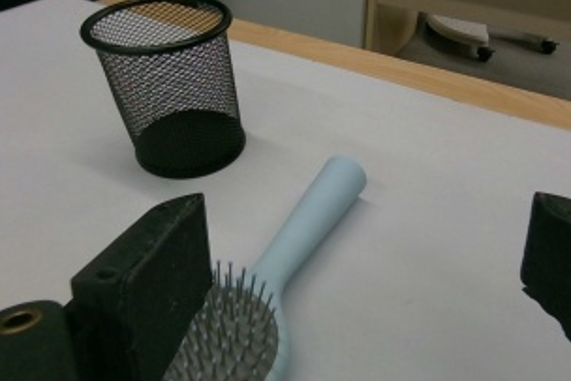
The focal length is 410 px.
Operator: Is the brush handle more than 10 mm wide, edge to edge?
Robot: yes
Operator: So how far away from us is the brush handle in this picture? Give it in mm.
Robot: 259 mm
